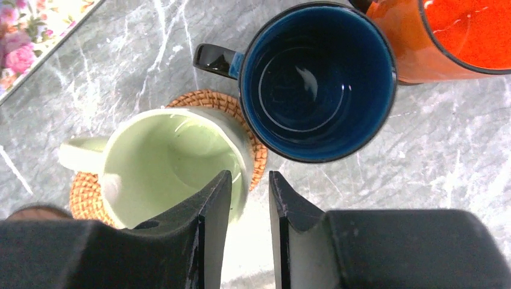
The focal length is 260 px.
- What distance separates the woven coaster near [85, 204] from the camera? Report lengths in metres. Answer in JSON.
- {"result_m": 0.253}
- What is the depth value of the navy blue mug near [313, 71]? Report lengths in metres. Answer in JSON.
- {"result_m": 0.222}
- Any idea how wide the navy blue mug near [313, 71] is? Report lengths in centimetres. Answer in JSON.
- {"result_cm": 8.9}
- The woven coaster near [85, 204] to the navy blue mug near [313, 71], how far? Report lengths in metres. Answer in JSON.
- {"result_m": 0.249}
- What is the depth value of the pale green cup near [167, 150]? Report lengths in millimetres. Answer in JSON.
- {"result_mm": 220}
